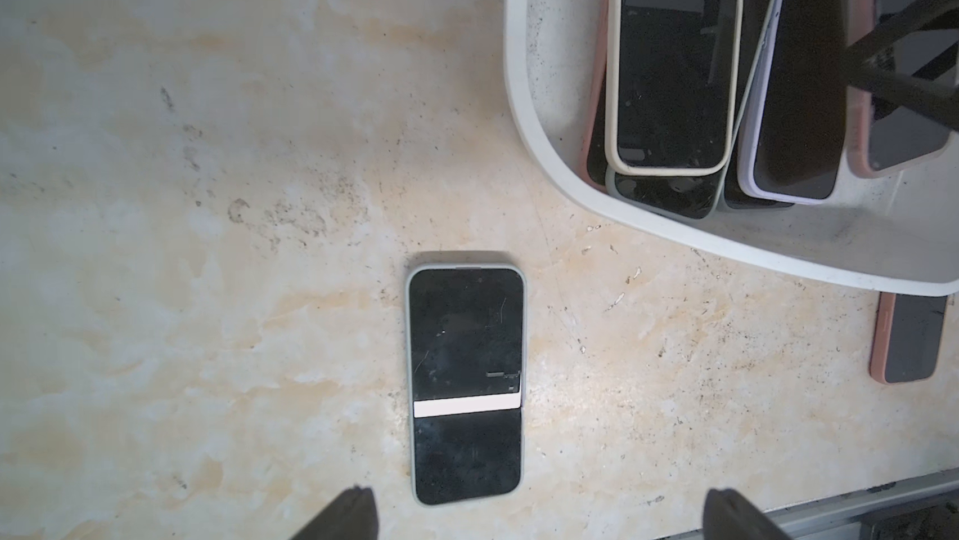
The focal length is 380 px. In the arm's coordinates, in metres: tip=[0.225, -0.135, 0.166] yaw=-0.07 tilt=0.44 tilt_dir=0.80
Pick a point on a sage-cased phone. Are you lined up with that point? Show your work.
Sage-cased phone: at (467, 379)
Going straight down, the gripper lands at: (458, 336)
Error right in the picture: about 0.004 m
Error up in the picture: about -0.027 m
Picture right, in the arm's axes = (cos(yaw), sin(yaw)) = (cos(-0.07), sin(-0.07)) = (0.998, -0.070)
Picture up, in the arm's axes = (-sin(yaw), cos(yaw)) = (0.070, 0.998)
Move = error right * picture right + error up * picture up = 0.004 * (0.998, -0.070) + (-0.027) * (0.070, 0.998) = (0.002, -0.027) m
New position = tip + move = (0.225, -0.135) + (0.002, -0.027) = (0.227, -0.162) m
Length of the move = sqrt(0.002^2 + (-0.027)^2) = 0.027 m
Lined up (within 0.02 m)? 0.027 >= 0.02, so no
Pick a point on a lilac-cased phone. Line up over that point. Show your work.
Lilac-cased phone: at (793, 73)
Going straight down, the gripper lands at: (458, 336)
Error right in the picture: about 0.195 m
Error up in the picture: about 0.146 m
Picture right, in the arm's axes = (cos(yaw), sin(yaw)) = (cos(-0.07), sin(-0.07)) = (0.998, -0.070)
Picture up, in the arm's axes = (-sin(yaw), cos(yaw)) = (0.070, 0.998)
Move = error right * picture right + error up * picture up = 0.195 * (0.998, -0.070) + 0.146 * (0.070, 0.998) = (0.205, 0.132) m
New position = tip + move = (0.225, -0.135) + (0.205, 0.132) = (0.430, -0.003) m
Length of the move = sqrt(0.205^2 + 0.132^2) = 0.244 m
Already lined up (within 0.02 m)? 0.244 >= 0.02, so no
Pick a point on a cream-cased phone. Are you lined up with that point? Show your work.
Cream-cased phone: at (674, 55)
Going straight down, the gripper lands at: (458, 336)
Error right in the picture: about 0.113 m
Error up in the picture: about 0.146 m
Picture right, in the arm's axes = (cos(yaw), sin(yaw)) = (cos(-0.07), sin(-0.07)) = (0.998, -0.070)
Picture up, in the arm's axes = (-sin(yaw), cos(yaw)) = (0.070, 0.998)
Move = error right * picture right + error up * picture up = 0.113 * (0.998, -0.070) + 0.146 * (0.070, 0.998) = (0.123, 0.138) m
New position = tip + move = (0.225, -0.135) + (0.123, 0.138) = (0.348, 0.003) m
Length of the move = sqrt(0.123^2 + 0.138^2) = 0.185 m
Lined up (within 0.02 m)? 0.185 >= 0.02, so no
